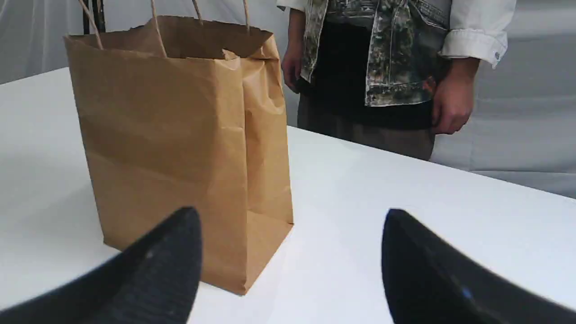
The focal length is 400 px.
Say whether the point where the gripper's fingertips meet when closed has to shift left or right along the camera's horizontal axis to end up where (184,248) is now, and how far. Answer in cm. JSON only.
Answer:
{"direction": "left", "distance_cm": 2.8}

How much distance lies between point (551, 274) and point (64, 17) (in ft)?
6.24

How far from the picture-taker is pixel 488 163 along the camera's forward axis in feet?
3.28

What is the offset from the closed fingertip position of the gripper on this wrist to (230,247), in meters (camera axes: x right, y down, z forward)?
(-0.066, 0.077, 0.319)

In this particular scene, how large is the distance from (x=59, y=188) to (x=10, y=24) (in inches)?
52.54

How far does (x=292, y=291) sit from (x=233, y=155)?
0.18 m

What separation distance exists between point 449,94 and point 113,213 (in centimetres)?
63.2

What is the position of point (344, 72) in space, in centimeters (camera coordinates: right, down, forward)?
(12.4, -17.5, 88.2)

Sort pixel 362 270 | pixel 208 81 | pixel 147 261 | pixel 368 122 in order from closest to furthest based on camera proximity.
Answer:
pixel 147 261 → pixel 208 81 → pixel 362 270 → pixel 368 122

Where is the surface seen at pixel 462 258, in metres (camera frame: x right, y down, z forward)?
(0.038, 0.023, 0.089)

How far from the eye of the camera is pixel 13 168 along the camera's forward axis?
0.65 metres

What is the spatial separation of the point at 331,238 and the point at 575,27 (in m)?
0.73

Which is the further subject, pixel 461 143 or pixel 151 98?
pixel 461 143

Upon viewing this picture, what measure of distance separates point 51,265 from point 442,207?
1.822 ft

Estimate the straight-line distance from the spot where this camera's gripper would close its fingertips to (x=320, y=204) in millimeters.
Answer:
511

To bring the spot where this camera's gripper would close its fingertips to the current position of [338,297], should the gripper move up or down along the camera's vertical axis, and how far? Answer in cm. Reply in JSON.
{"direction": "down", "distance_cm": 14.1}

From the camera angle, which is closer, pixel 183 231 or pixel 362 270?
pixel 183 231

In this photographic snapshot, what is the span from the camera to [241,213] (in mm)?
422

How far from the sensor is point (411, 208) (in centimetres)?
64.0

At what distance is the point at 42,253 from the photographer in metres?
0.49

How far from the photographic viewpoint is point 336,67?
0.89 m

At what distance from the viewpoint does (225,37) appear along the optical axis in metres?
0.49

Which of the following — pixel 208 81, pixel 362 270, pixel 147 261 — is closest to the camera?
pixel 147 261

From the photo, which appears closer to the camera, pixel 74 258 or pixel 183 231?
pixel 183 231

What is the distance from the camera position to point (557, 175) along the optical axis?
0.97m

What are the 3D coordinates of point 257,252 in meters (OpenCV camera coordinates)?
(-0.038, 0.122, 0.490)

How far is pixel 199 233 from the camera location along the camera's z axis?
0.12 m
